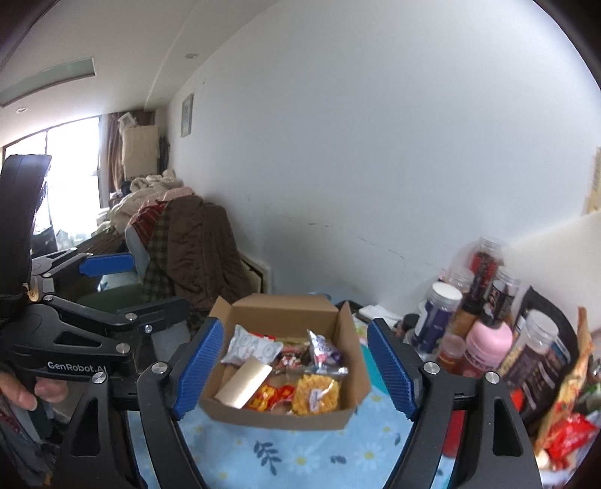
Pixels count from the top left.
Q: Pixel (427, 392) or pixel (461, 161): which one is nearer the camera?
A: pixel (427, 392)
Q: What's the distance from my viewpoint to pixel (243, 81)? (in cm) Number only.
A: 90.3
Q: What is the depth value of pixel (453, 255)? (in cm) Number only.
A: 44.6
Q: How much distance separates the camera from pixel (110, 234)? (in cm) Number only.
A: 98.2
